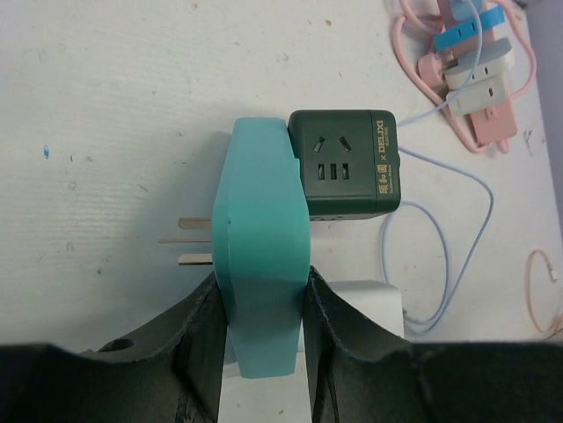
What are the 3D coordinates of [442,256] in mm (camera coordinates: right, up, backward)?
(164, -45, -361)

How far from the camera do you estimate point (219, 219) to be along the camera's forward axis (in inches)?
4.58

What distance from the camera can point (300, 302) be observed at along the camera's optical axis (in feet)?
0.428

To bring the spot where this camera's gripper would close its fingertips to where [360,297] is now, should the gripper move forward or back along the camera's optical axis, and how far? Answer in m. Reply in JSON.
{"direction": "forward", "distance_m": 0.028}

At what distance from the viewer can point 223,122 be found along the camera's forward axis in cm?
22.6

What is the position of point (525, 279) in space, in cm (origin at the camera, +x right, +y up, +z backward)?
(33.9, -9.3, -48.2)

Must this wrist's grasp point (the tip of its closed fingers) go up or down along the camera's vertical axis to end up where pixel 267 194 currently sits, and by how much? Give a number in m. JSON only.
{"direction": "up", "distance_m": 0.032}

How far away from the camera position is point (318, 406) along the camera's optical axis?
98 mm

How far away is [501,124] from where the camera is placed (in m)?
0.414

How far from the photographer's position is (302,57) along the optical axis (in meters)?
0.277

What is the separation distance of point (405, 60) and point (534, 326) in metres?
0.409

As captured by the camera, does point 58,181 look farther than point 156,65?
No

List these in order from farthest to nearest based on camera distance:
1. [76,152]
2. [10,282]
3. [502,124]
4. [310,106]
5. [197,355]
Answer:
1. [502,124]
2. [310,106]
3. [76,152]
4. [10,282]
5. [197,355]

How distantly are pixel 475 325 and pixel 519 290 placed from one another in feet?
0.448

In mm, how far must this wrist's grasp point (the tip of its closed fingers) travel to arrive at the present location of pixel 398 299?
75

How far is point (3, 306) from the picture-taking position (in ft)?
0.488

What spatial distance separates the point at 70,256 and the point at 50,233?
1.4cm

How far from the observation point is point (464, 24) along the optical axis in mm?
336

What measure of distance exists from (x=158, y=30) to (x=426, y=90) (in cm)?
28.8

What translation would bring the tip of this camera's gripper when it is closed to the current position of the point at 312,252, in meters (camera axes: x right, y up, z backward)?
(0.027, -0.004, -0.108)

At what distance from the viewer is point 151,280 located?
7.34 inches

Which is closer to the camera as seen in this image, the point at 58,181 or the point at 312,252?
the point at 58,181

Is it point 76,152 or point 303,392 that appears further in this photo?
point 303,392

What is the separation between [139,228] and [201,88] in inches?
3.85

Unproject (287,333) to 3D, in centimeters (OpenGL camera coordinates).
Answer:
(0.0, -5.1, -14.6)

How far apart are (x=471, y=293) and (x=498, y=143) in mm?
197

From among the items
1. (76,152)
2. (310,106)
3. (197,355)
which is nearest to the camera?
(197,355)
